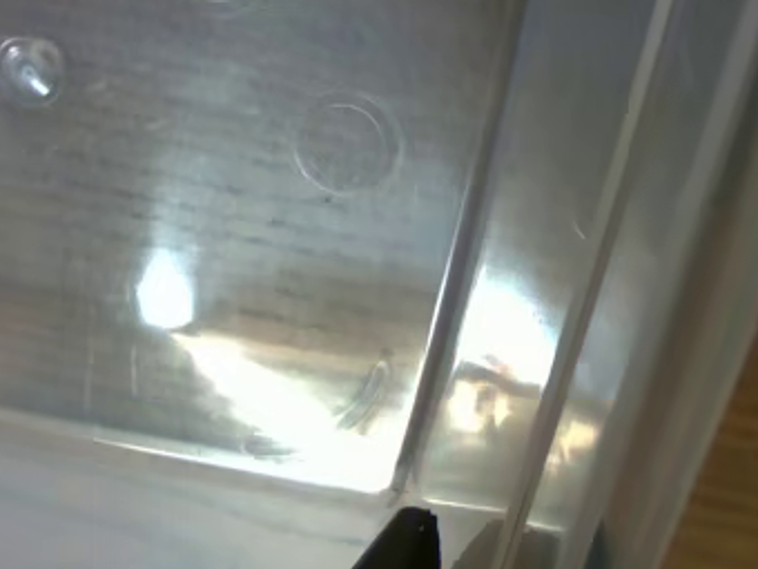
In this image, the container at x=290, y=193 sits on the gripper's left.
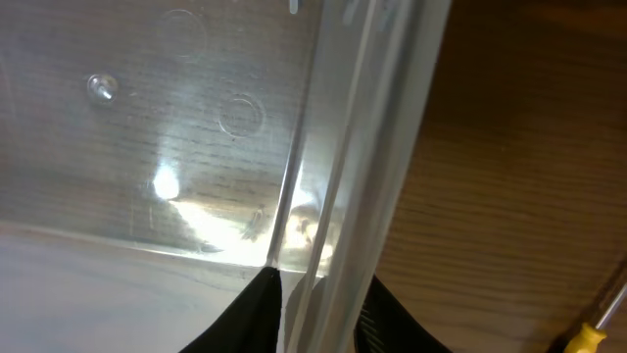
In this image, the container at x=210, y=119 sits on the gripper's left.
